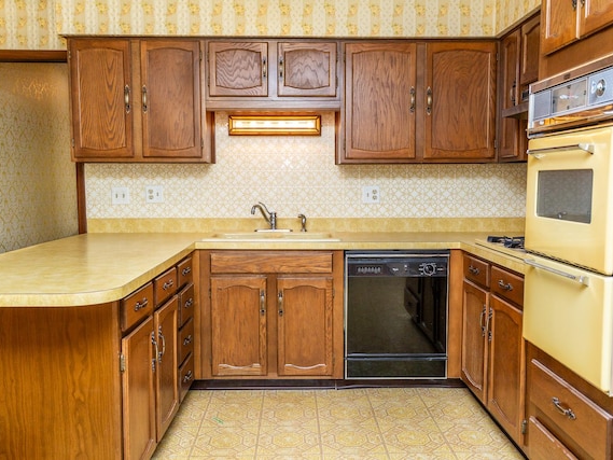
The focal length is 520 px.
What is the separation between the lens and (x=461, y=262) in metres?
2.98

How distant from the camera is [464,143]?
10.6 ft

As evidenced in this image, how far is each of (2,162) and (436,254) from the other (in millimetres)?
3139

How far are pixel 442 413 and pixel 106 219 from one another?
2428mm

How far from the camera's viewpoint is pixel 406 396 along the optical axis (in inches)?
117

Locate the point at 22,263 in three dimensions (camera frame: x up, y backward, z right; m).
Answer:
(-0.14, -2.13, -1.16)

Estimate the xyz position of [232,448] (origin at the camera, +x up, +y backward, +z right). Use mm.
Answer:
(-995, -2384, -338)

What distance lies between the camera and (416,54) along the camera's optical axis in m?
3.19

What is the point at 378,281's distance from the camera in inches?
117

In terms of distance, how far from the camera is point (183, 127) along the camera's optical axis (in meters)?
3.17

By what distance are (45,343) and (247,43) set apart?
6.93ft

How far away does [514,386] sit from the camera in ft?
7.46

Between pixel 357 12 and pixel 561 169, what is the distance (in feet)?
6.39

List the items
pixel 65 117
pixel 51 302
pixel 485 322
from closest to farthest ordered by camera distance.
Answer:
1. pixel 51 302
2. pixel 485 322
3. pixel 65 117

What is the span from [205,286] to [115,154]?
99cm

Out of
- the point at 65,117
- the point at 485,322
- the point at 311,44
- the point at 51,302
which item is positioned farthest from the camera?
the point at 65,117

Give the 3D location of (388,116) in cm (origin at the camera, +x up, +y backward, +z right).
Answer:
(69, -320, 50)

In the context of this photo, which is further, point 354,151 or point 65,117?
point 65,117

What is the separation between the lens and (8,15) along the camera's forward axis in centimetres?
334

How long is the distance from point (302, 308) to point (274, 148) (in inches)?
45.1

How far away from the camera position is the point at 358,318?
301 cm

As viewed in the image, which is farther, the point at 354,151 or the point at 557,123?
the point at 354,151
